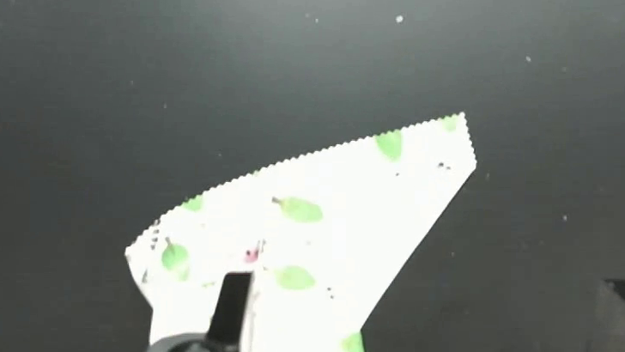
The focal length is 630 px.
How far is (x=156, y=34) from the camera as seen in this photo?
28.2 cm

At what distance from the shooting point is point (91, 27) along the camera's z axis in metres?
0.281

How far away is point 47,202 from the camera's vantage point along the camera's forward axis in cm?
27.9

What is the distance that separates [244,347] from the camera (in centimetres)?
13.0

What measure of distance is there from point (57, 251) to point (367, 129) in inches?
5.86

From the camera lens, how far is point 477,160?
284 millimetres

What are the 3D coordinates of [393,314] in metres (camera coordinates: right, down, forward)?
(0.037, 0.063, 0.281)

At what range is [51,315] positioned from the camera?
0.277 meters

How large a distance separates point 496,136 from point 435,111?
3.0 cm

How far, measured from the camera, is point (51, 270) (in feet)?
0.911

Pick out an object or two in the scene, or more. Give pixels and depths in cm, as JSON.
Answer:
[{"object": "cloth", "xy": [331, 233], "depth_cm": 28.0}]

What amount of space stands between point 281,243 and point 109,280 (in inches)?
3.10

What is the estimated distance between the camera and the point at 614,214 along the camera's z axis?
0.285 metres

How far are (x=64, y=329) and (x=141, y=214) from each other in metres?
0.062

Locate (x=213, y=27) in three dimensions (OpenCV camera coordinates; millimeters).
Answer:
(-44, -65, 283)
